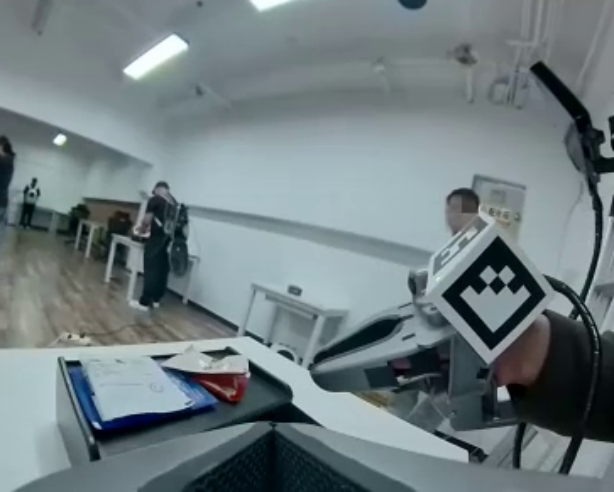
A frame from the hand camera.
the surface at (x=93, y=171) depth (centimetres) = 443
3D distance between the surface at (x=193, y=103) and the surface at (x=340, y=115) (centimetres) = 242
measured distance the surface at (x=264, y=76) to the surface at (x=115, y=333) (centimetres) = 326
